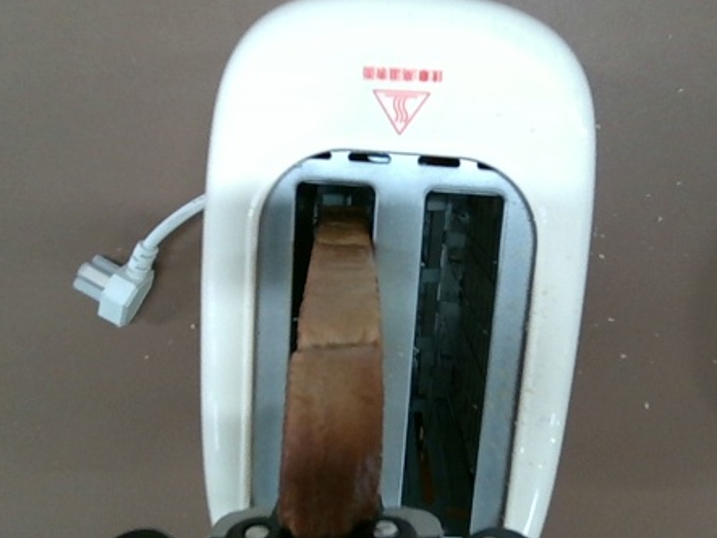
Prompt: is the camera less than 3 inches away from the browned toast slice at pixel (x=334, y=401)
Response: No.

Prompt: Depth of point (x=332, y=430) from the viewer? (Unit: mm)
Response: 120 millimetres.

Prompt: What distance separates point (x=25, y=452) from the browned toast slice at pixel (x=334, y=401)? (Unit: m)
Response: 0.361 metres.

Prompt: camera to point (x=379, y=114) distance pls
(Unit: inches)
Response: 7.4 inches.

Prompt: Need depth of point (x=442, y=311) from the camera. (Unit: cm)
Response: 24.2 centimetres.

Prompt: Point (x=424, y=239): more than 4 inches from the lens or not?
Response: Yes.

